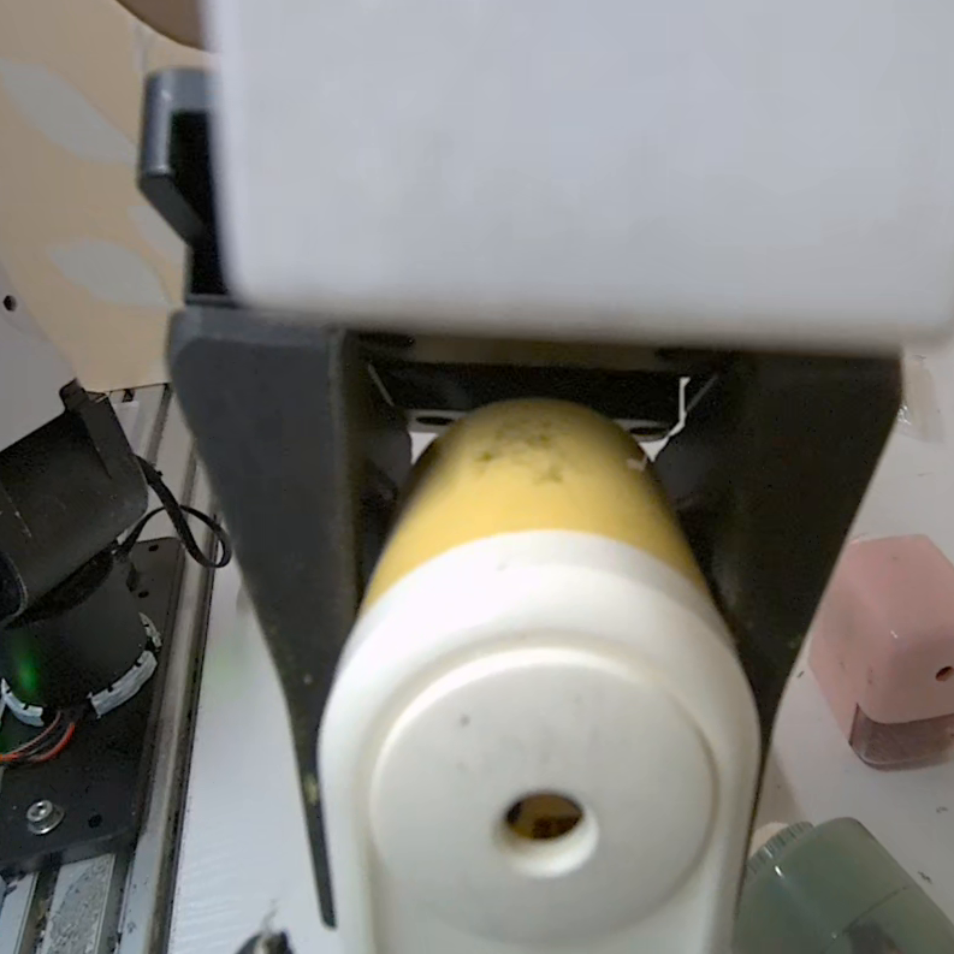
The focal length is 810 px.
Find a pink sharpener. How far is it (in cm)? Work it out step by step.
Location: (907, 629)
Opposite edges: (862, 758), (938, 550)
Apparent span = √((938 - 862)² + (758 - 550)²) = 221 px
True span ≈ 9.4 cm
Depth = focal length · true span / apparent span = 810 · 9.4 / 221 = 34.5 cm
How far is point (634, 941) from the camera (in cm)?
8.7
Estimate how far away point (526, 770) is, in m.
0.073
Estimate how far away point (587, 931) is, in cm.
8.1
